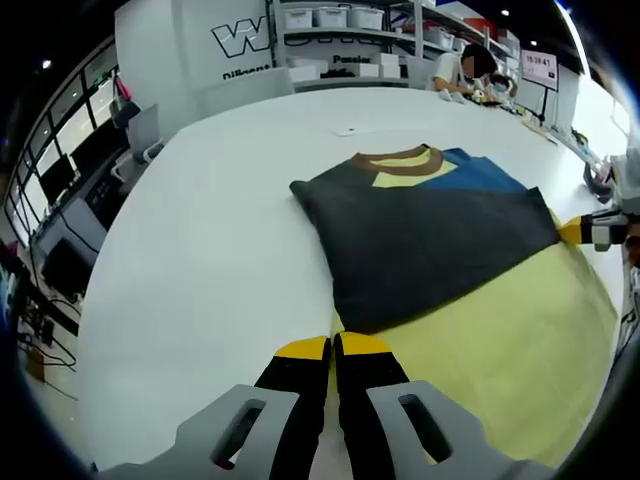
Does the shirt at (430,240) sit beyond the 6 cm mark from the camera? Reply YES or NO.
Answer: YES
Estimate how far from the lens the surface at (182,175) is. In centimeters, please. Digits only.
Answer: 30
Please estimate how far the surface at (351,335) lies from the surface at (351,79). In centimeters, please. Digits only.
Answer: 218
